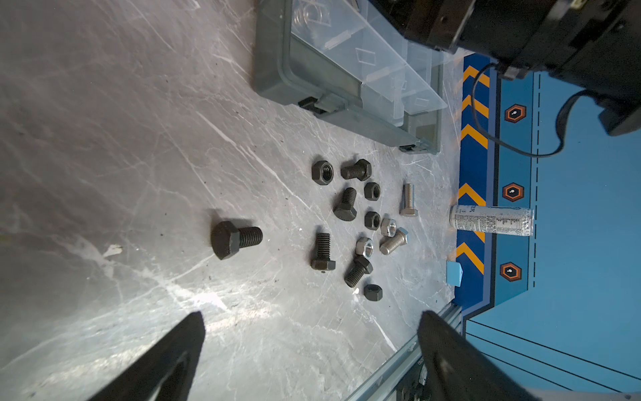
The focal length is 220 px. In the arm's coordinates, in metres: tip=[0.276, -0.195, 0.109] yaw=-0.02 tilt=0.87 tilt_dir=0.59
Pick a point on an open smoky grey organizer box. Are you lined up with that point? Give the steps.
Open smoky grey organizer box: at (274, 79)
Where the gripper would land if it went straight down: (216, 270)
Offset right in the picture ~ 0.025 m
Offset up in the picture ~ 0.124 m
Picture right, in the arm's axes = (cos(yaw), sin(yaw)) = (cos(-0.02), sin(-0.02)) = (1.000, -0.020)
Picture up, in the arm's axes = (-sin(yaw), cos(yaw)) = (0.020, 1.000)
Move = offset right * picture right + offset up * picture up = 0.025 * (1.000, -0.020) + 0.124 * (0.020, 1.000) = (0.027, 0.123) m
New position = tip + move = (0.276, -0.195) + (0.027, 0.123) = (0.303, -0.072) m
Length of the move = sqrt(0.027**2 + 0.123**2) = 0.126 m
Lined up (within 0.02 m)? 0.126 >= 0.02, so no
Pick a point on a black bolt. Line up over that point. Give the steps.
Black bolt: at (235, 239)
Where the gripper would land if it went straight down: (216, 270)
Offset right in the picture ~ 0.005 m
Offset up in the picture ~ 0.023 m
Picture right, in the arm's axes = (cos(yaw), sin(yaw)) = (cos(-0.02), sin(-0.02)) = (1.000, -0.020)
Picture up, in the arm's axes = (-sin(yaw), cos(yaw)) = (0.020, 1.000)
Move = offset right * picture right + offset up * picture up = 0.005 * (1.000, -0.020) + 0.023 * (0.020, 1.000) = (0.005, 0.023) m
New position = tip + move = (0.276, -0.195) + (0.005, 0.023) = (0.281, -0.172) m
Length of the move = sqrt(0.005**2 + 0.023**2) = 0.024 m
Lined up before moving (within 0.02 m)? 0.024 >= 0.02, so no
